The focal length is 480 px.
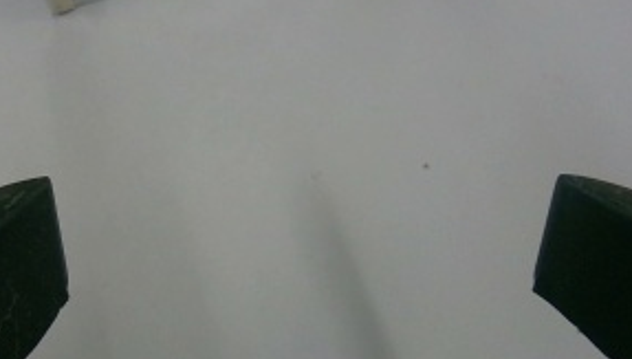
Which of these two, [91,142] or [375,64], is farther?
[375,64]

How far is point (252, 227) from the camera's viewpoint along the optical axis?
0.19 metres

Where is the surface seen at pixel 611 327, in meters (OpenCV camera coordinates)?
(0.047, 0.024, 0.080)

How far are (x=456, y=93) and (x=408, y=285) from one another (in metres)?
0.09

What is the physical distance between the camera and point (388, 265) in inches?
7.36

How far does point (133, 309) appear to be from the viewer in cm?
17.4

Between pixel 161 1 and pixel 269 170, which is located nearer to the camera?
pixel 269 170

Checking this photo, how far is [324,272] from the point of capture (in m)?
0.18

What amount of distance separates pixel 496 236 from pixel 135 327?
143 millimetres

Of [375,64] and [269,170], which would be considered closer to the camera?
[269,170]

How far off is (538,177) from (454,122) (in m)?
0.04

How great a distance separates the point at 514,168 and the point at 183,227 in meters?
0.14

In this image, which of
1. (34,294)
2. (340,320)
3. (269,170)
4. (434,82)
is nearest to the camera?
(34,294)

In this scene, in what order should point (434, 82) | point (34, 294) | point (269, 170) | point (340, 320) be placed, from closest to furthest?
point (34, 294) < point (340, 320) < point (269, 170) < point (434, 82)

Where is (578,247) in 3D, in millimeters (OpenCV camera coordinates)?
(44, 12, 86)

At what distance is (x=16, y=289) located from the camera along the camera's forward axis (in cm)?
6.8

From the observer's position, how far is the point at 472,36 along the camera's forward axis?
23.7cm

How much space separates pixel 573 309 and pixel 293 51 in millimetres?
174

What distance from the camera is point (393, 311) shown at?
0.588 ft

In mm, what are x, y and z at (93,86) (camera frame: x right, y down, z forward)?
(-105, -44, 217)

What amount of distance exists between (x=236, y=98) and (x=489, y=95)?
0.11 metres

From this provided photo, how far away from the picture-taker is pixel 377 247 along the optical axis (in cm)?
19.0

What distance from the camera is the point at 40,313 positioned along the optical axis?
7.4 centimetres
